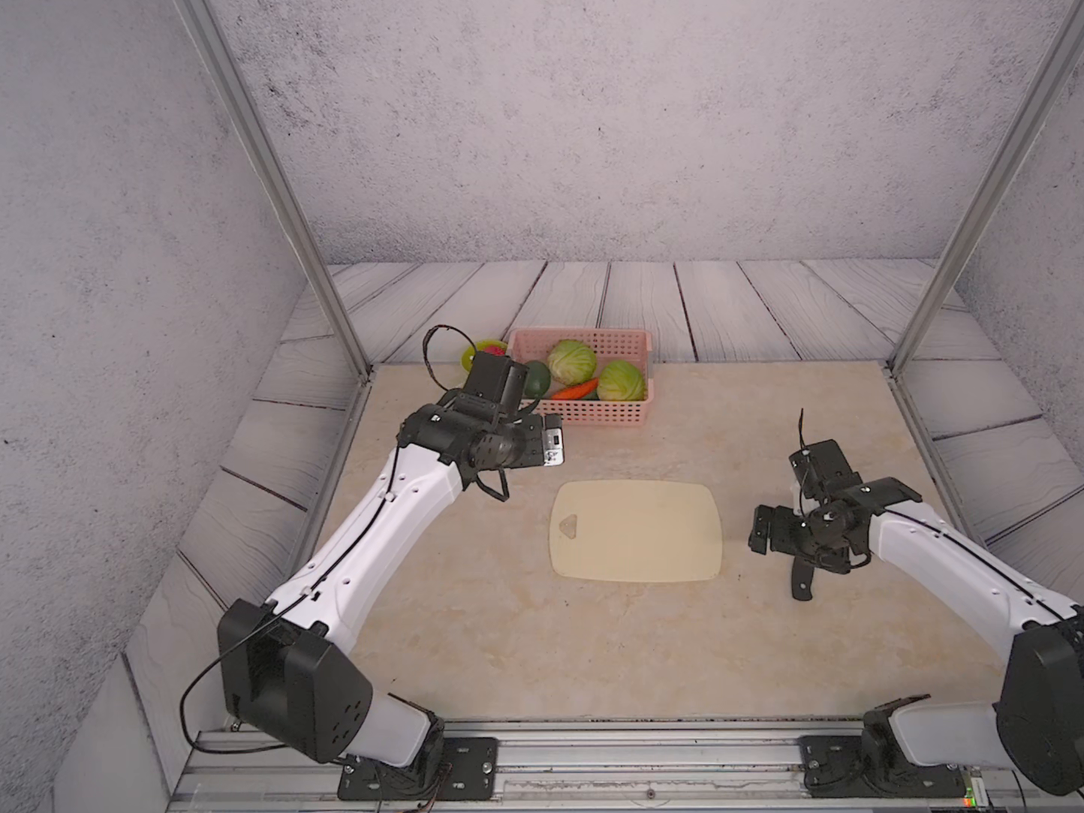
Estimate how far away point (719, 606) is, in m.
0.896
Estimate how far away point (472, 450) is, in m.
0.549
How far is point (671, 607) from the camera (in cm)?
88.6
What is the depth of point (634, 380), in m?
1.111
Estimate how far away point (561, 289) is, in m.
1.121
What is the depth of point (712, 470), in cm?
105.6
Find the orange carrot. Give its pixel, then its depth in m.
(577, 390), 1.153 m
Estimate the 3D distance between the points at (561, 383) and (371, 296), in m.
0.418
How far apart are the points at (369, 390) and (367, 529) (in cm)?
81.0
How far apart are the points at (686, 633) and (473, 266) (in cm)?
75.5
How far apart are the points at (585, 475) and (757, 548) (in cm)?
36.7
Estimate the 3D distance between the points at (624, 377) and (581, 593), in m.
0.409
